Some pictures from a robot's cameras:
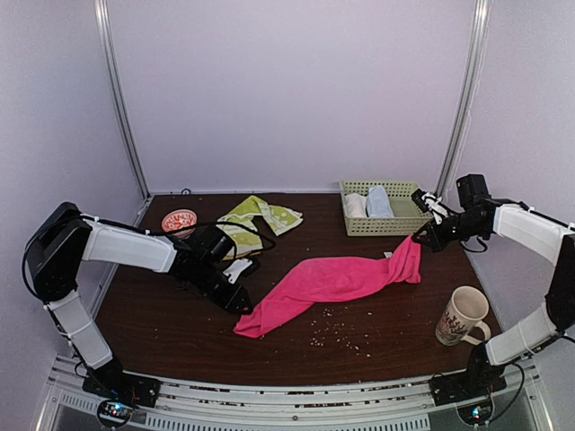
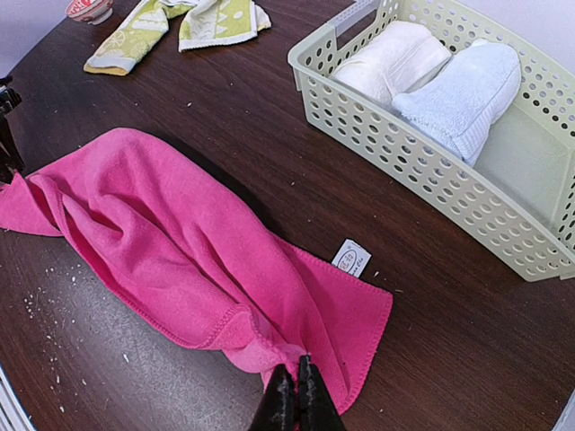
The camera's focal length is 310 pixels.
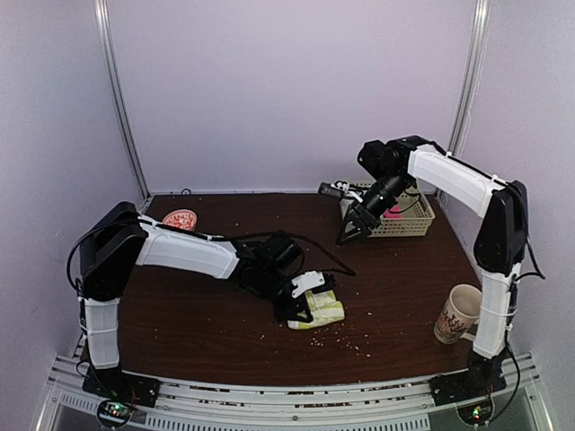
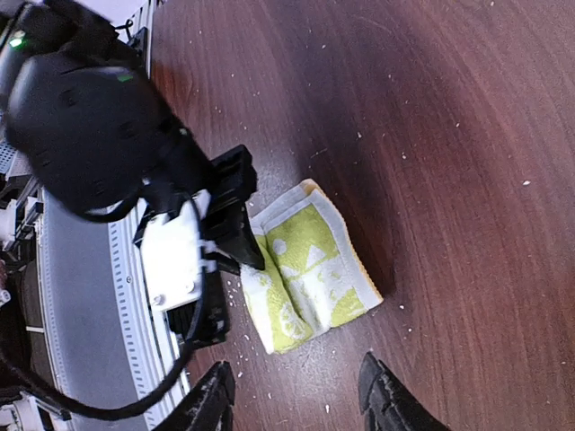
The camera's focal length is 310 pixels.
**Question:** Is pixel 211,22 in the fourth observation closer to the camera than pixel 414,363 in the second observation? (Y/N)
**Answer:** N.

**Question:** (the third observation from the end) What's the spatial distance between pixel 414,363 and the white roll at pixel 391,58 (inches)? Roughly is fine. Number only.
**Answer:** 10

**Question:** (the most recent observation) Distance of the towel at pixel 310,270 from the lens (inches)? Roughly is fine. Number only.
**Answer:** 10

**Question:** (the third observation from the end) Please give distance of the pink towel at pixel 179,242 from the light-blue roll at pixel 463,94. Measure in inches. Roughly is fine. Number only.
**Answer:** 11

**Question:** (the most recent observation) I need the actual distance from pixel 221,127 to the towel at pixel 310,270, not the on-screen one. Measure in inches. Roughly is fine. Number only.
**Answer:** 8

